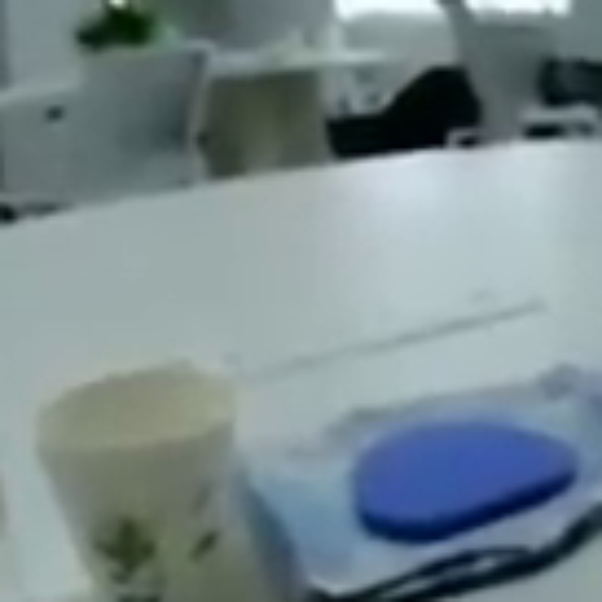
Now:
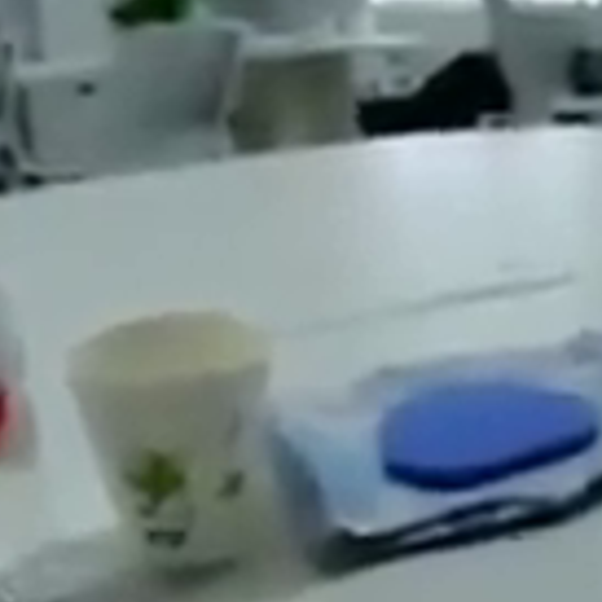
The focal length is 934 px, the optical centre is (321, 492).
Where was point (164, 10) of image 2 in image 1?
[131, 33]
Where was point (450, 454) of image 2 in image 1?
[425, 503]
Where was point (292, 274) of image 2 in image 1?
[262, 310]
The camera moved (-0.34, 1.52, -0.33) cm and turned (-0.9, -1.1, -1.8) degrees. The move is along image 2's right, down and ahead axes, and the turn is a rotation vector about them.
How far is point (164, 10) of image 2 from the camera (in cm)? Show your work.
Match in image 1: (131, 33)
Lens distortion: too large to triangulate
Estimated depth ≈ 327.4 cm
